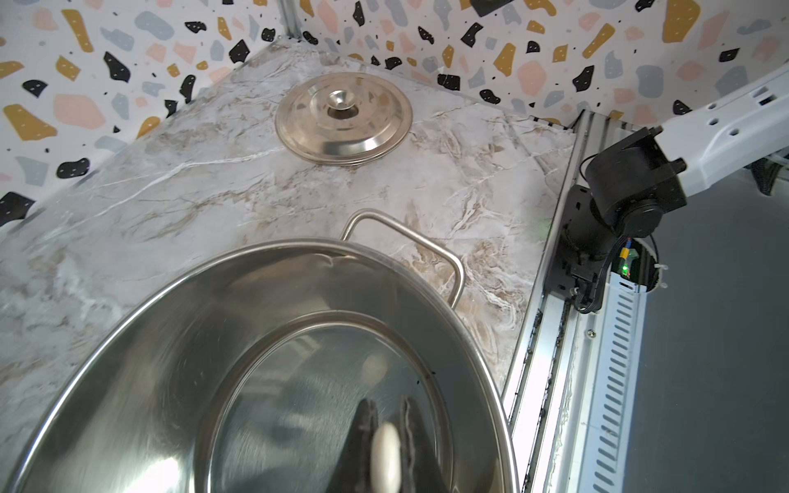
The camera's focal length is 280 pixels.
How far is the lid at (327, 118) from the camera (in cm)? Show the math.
Actual size: about 25.9 cm
Endpoints: (275, 118), (412, 118)
Size in the image = 412 - 275 = 137 px
Depth = focal length * actual size / size in the image = 280 * 25.9 / 137 = 52.9 cm
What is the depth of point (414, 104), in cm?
55.9
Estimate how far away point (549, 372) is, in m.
0.33
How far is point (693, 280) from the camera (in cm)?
39.3
